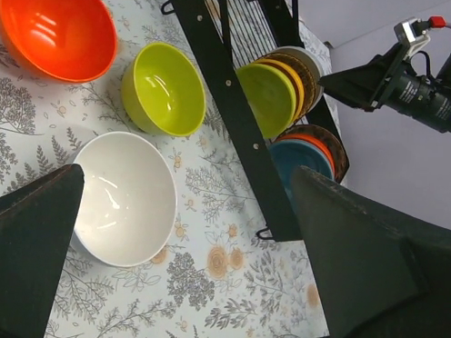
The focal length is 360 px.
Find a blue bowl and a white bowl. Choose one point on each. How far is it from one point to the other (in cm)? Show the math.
Blue bowl: at (292, 153), depth: about 53.5 cm
White bowl: at (126, 214), depth: about 36.5 cm
Difference across the image: about 22.5 cm
Depth difference = 53.5 - 36.5 = 17.0 cm
Total distance = sqrt(difference across the image^2 + depth difference^2) = sqrt(22.5^2 + 17.0^2) = 28.2 cm
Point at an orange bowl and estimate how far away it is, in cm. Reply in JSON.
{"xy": [55, 25], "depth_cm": 34.5}
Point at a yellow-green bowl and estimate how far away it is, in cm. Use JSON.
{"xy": [163, 91], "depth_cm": 45.3}
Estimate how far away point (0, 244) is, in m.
0.087
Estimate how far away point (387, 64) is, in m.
0.509
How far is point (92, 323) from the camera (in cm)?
32.7
